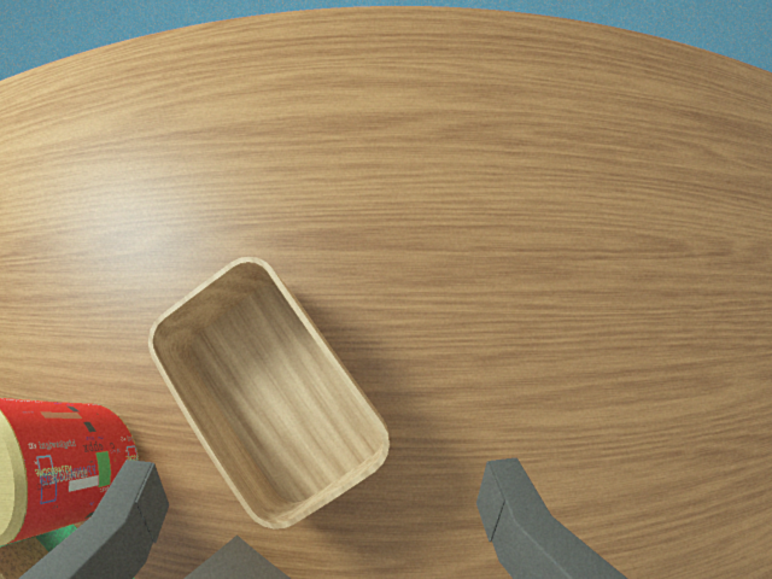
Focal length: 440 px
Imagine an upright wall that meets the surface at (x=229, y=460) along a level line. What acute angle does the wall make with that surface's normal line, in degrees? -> 90 degrees
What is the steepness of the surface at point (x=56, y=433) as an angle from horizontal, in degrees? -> 90 degrees
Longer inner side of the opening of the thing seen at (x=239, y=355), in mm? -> 119 millimeters
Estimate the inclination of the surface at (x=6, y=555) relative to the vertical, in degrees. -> 0 degrees
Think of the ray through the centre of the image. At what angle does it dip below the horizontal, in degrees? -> 76 degrees
